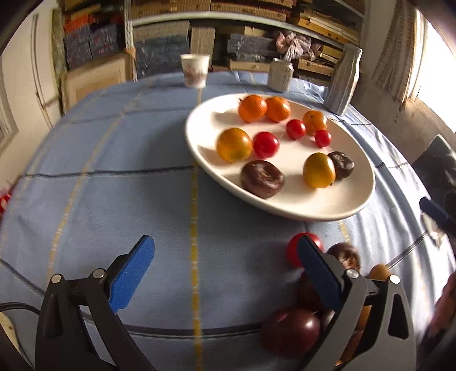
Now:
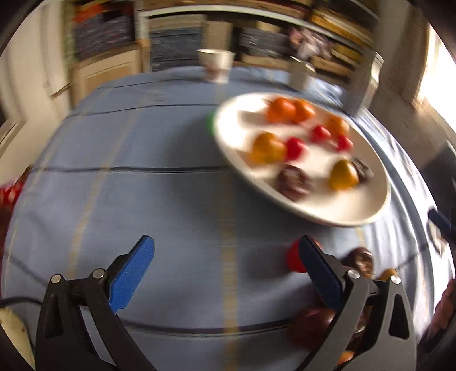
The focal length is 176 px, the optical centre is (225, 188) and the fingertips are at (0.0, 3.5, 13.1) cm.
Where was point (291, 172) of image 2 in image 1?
[257, 166]
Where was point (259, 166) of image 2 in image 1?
[229, 163]
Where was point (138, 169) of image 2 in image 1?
[115, 172]
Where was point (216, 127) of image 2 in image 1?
[187, 127]
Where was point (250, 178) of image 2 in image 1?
[217, 175]
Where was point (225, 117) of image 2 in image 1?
[195, 117]
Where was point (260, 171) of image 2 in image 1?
[229, 168]
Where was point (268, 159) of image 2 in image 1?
[235, 155]
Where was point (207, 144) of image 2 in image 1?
[180, 145]
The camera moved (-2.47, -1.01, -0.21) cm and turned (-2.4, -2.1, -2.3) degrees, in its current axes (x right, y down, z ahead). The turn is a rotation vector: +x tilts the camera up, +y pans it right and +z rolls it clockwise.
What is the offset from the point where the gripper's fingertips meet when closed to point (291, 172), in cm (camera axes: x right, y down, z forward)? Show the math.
Match in image 1: (257, 166)
Lens distortion: too large to triangulate
Estimated depth ~ 16.0 cm
Right of the camera ~ 6.3 cm
Down from the camera ~ -1.5 cm
Offset = (right, down, depth) - fingertips = (6.3, -1.5, 16.0) - (0.0, 3.5, 13.1) = (6.3, -5.0, 2.9) cm
Is that point where the fingertips would close? no
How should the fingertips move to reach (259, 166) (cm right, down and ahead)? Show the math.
Match in image 1: (229, 163)
Lens distortion: small
Without the rotation = (229, 163) rotated by (2.4, 2.1, 2.3) degrees = (237, 156)
Parallax in x = 237 - 259 = -22 px
Pixels from centre = 237 - 225 = 12 px
Depth = (focal length * move right - pixels from centre * move ahead) / parallax = (176 * (-2.47) - 12 * (-0.21)) / (-22) = (-434.72 - (-2.52)) / (-22) = -432.2 / (-22) = 19.6 cm
Right of the camera = (x - centre x) * depth / focal length = (259 - 225) * 19.6 / 176 = 3.8 cm
Down from the camera = (y - centre y) * depth / focal length = (166 - 188) * 19.6 / 176 = -2.5 cm
Offset = (right, down, depth) - fingertips = (3.8, -2.5, 19.6) - (0.0, 3.5, 13.1) = (3.8, -6.0, 6.5) cm
Is that point where the fingertips would close? no
